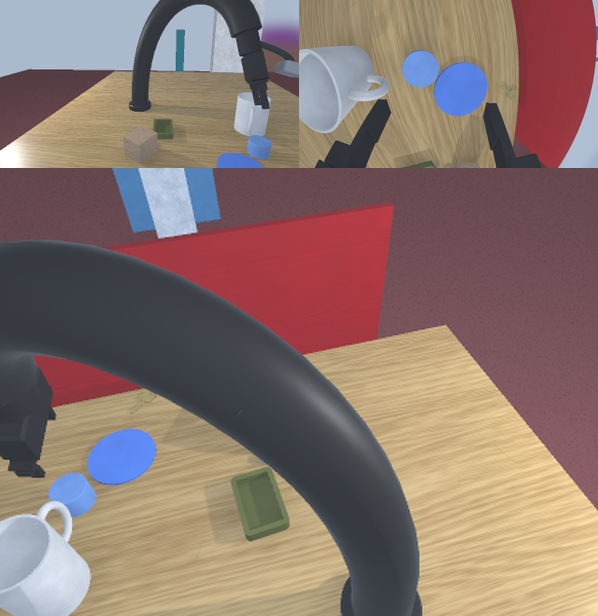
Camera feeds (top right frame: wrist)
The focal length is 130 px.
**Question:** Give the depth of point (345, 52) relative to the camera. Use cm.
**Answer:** 11.0 centimetres from the camera.

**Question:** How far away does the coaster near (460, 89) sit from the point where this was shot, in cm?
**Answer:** 22.1 centimetres from the camera.

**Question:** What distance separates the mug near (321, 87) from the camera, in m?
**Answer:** I'd estimate 0.123 metres.

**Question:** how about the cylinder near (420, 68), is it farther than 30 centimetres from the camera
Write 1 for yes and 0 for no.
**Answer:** 0

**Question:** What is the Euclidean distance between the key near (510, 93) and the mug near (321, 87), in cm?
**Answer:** 34.3 centimetres

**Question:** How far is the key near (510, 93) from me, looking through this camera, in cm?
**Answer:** Somewhere near 25.6 centimetres.

